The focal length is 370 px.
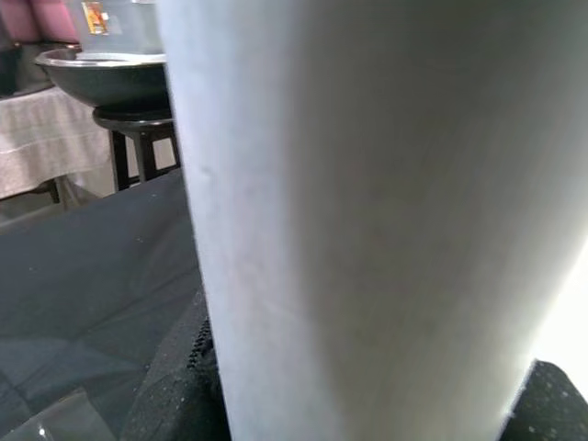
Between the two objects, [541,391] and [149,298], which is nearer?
[541,391]

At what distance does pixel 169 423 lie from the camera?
0.059 meters

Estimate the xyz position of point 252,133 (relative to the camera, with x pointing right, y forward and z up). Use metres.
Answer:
(-0.005, 0.045, 0.010)

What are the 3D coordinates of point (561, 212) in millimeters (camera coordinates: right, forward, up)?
(35, 48, 1)

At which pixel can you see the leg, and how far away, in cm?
(368, 211), 4.5 cm

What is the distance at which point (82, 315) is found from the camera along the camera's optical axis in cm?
25.1

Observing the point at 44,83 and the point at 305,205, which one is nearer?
the point at 305,205

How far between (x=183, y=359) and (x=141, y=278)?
235 millimetres

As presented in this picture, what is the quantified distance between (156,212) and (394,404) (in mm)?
346

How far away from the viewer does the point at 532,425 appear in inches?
2.39

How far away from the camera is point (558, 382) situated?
0.209ft

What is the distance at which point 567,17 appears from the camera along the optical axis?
38 mm

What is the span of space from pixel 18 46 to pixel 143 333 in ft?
3.097

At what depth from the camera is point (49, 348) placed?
0.747ft

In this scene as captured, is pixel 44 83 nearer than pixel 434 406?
No

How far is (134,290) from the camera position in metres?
0.270

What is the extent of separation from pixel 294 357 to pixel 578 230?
44 mm

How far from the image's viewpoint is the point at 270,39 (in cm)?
4.0
